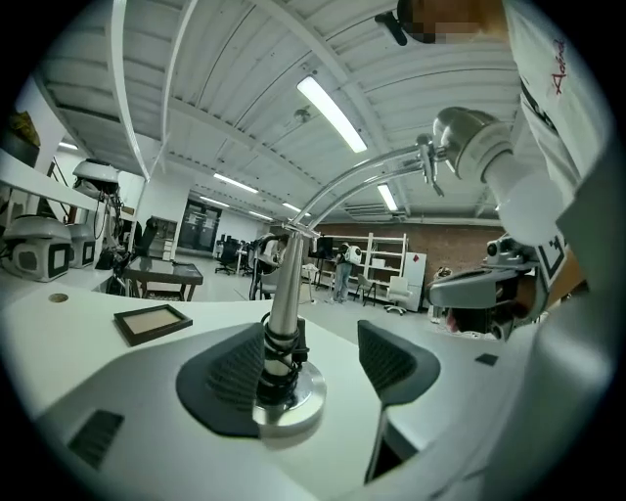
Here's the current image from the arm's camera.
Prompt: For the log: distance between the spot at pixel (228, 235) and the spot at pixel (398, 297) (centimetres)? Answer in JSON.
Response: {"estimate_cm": 564.5}

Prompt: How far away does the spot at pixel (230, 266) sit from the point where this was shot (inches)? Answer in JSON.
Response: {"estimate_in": 184.8}

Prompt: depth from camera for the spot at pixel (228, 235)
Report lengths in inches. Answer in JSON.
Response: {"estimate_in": 191.6}

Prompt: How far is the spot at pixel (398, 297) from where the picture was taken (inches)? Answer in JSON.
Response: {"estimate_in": 129.3}

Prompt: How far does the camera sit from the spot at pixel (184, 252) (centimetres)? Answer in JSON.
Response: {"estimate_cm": 403.9}

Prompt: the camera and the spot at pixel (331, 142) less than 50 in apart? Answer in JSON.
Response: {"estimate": false}

